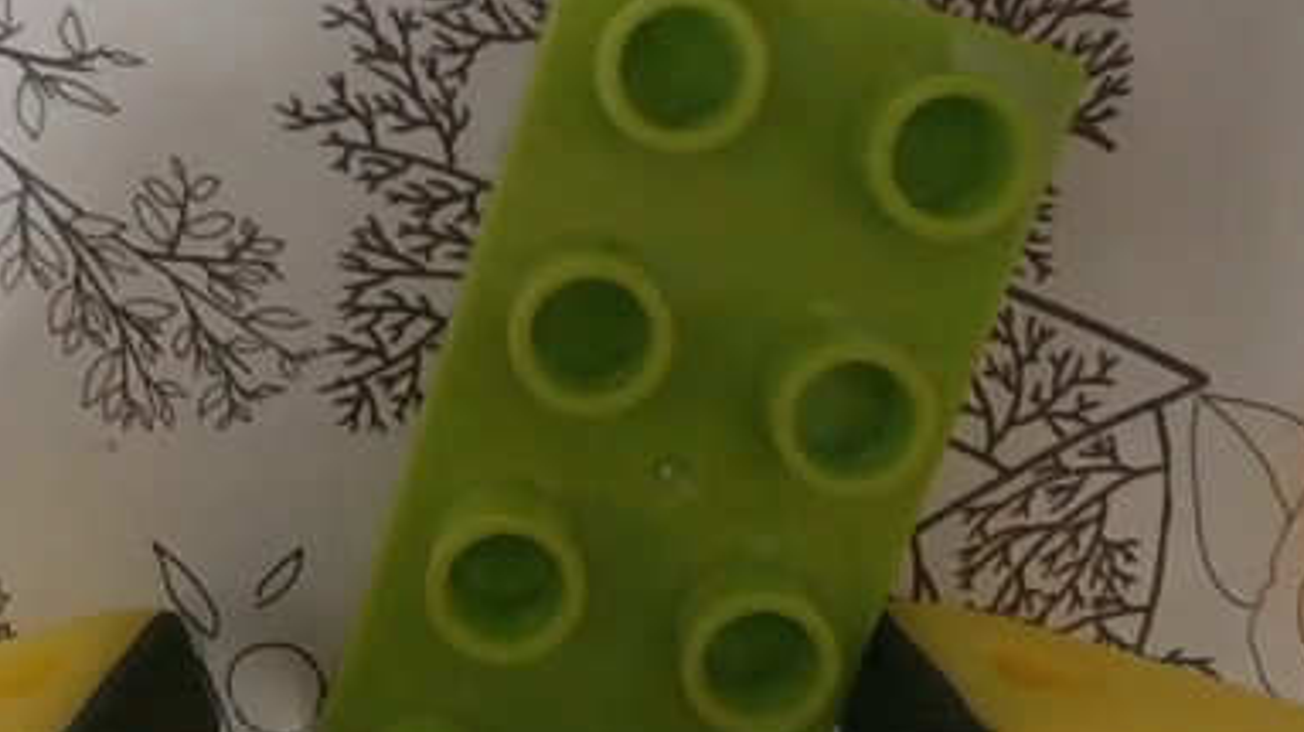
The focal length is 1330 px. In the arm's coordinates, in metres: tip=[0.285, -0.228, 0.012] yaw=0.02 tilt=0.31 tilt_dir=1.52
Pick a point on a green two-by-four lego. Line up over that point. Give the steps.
Green two-by-four lego: pixel (703, 420)
Spot straight below the gripper: (517, 667)
Offset right in the picture ~ 0.011 m
Offset up in the picture ~ 0.022 m
Picture right, in the arm's axes = (cos(yaw), sin(yaw)) = (cos(0.02), sin(0.02)) = (1.000, 0.020)
Picture up, in the arm's axes = (-sin(yaw), cos(yaw)) = (-0.020, 1.000)
Move = offset right * picture right + offset up * picture up = 0.011 * (1.000, 0.020) + 0.022 * (-0.020, 1.000) = (0.011, 0.022) m
New position = tip + move = (0.285, -0.228) + (0.011, 0.022) = (0.296, -0.206) m
Length of the move = sqrt(0.011**2 + 0.022**2) = 0.025 m
Lined up before the move (within 0.02 m)? 0.025 >= 0.02, so no
